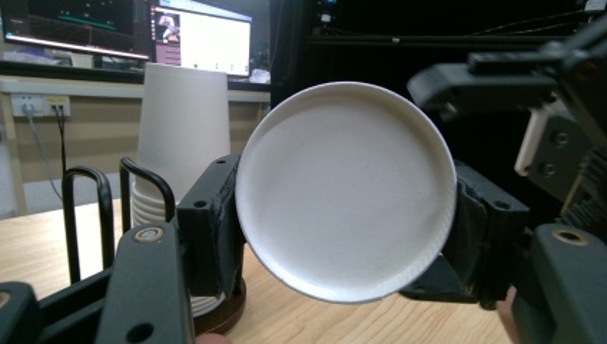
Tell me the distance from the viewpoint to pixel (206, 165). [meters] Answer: Pixel (206, 165) sits about 0.21 meters away.
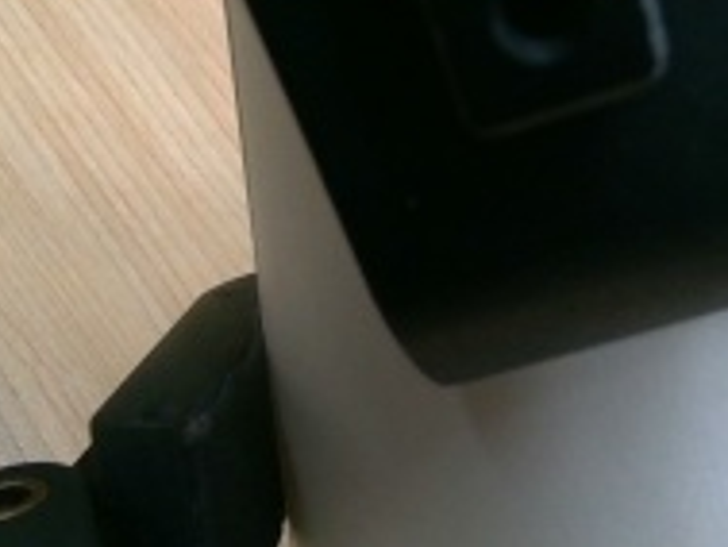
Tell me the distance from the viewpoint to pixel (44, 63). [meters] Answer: Pixel (44, 63) sits about 0.22 meters away.
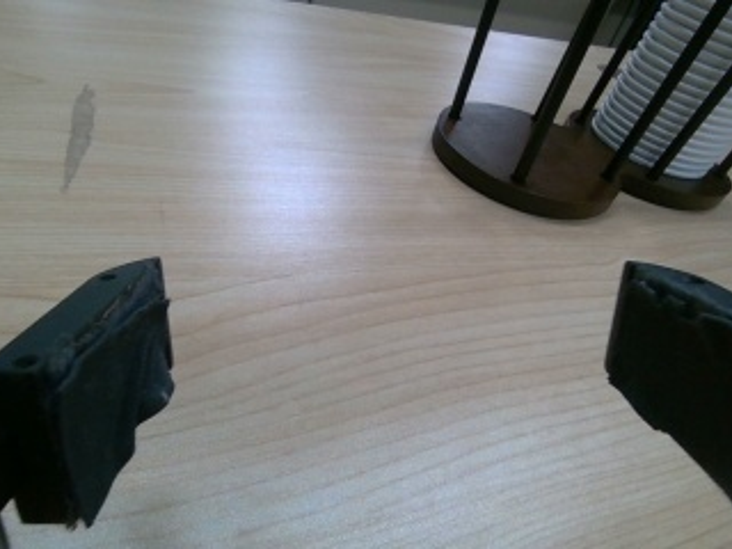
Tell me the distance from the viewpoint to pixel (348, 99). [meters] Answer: Pixel (348, 99) sits about 0.30 meters away.
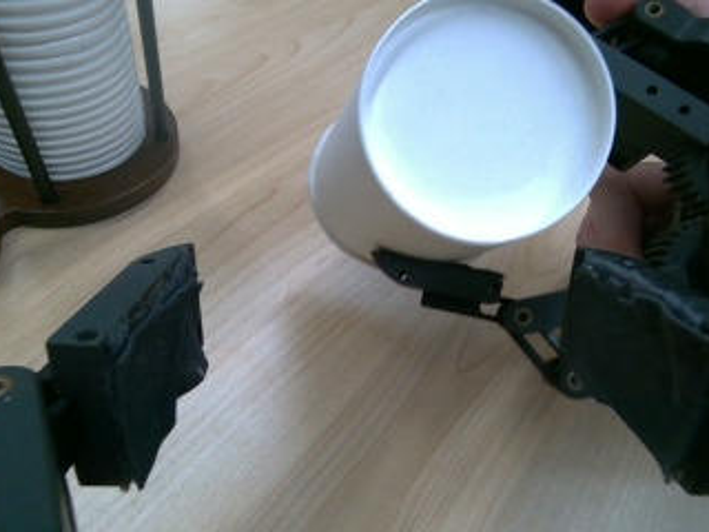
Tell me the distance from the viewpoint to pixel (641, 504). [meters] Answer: Pixel (641, 504) sits about 0.19 meters away.
